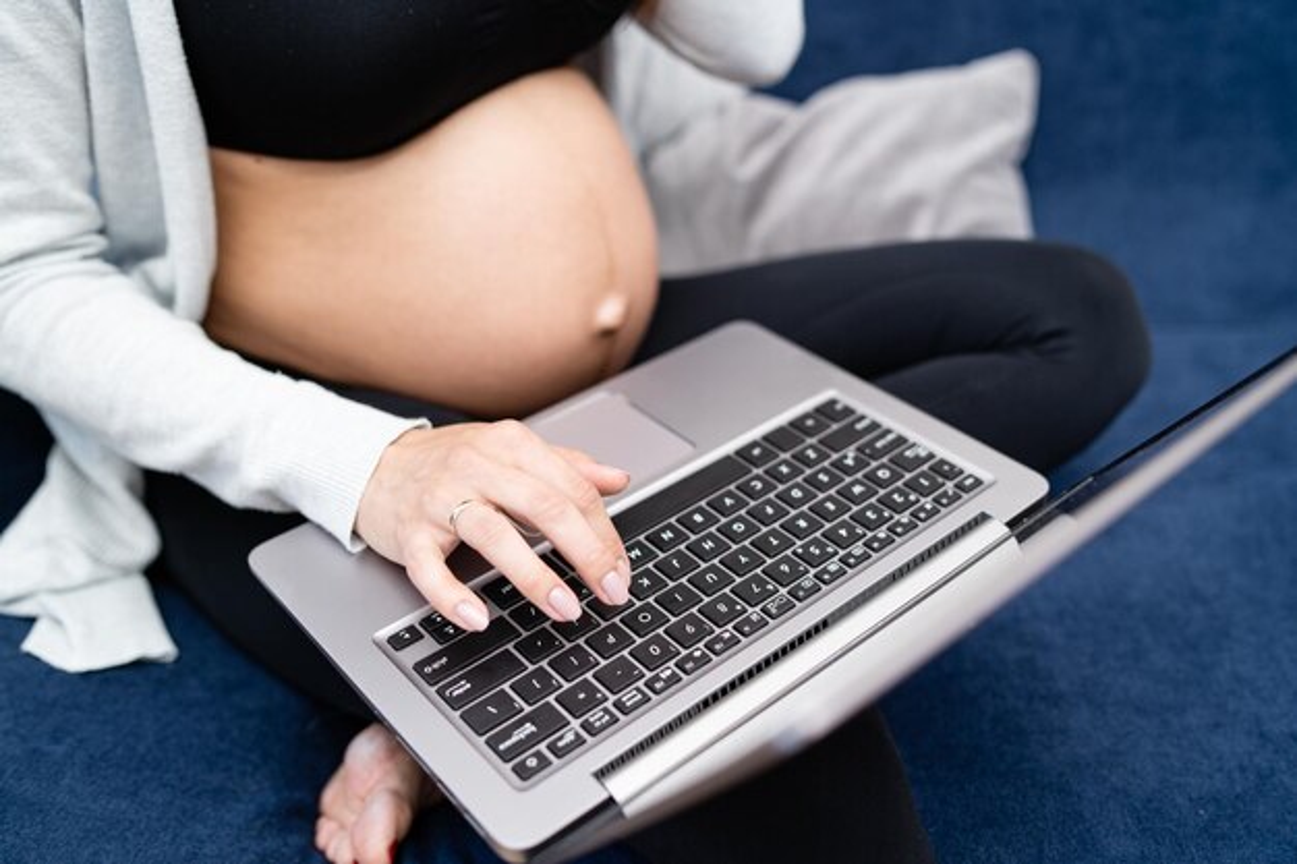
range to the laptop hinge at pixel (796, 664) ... 78.1 centimeters
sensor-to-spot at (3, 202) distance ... 88.0 centimeters
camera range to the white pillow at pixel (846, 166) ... 130.6 centimeters
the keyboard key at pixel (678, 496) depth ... 87.0 centimeters
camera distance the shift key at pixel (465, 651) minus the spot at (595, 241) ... -20.1 centimeters
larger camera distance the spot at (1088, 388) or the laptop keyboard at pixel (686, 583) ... The spot at (1088, 388)
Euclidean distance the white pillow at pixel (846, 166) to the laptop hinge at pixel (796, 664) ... 60.9 centimeters
